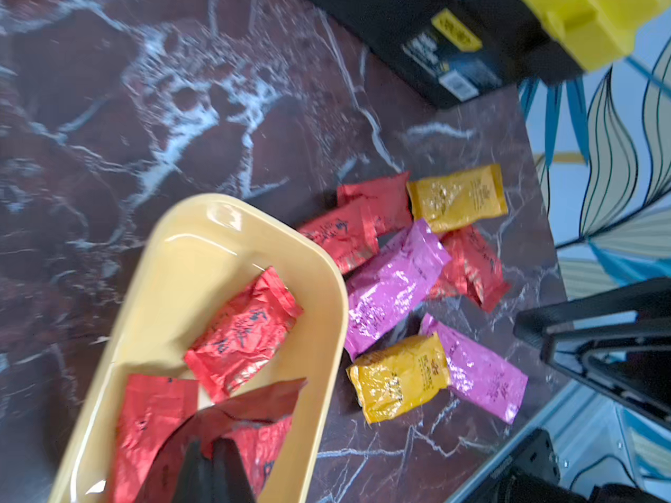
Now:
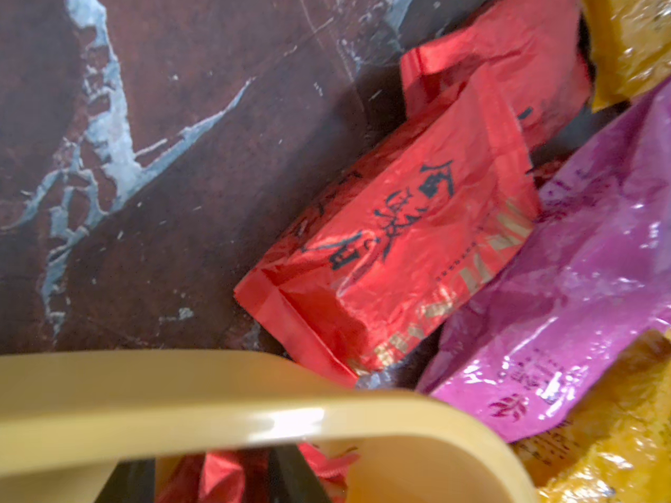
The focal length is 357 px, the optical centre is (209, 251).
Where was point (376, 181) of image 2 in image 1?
[321, 218]
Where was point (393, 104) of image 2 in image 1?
[333, 201]
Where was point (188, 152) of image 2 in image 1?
[265, 192]
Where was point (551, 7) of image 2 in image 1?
[389, 187]
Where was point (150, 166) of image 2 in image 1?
[253, 192]
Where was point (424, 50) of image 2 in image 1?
[345, 187]
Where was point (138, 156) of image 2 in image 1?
[250, 188]
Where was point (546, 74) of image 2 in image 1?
[387, 208]
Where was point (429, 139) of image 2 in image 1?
[341, 211]
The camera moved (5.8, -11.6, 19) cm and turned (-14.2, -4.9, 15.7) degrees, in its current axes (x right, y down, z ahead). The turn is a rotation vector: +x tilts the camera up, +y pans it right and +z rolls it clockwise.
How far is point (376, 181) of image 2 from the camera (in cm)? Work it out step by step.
Match in image 1: (321, 218)
Lens distortion: small
Without the rotation = (321, 218) rotated by (14.2, 4.9, -15.7) degrees = (337, 86)
Parallax in y = 86 - 181 = -95 px
Pixels from centre = 86 - 251 = -165 px
Depth = (focal length × move down - pixels from centre × move ahead) / parallax = (357 × (-11.6) - (-165) × 19) / (-95) = (-4141.2 - (-3135)) / (-95) = -1006.2 / (-95) = 10.6 cm
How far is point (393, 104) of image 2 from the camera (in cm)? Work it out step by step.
Match in image 1: (333, 201)
Lens distortion: small, but non-square pixels can throw off triangulation
Depth ≈ 13.6 cm
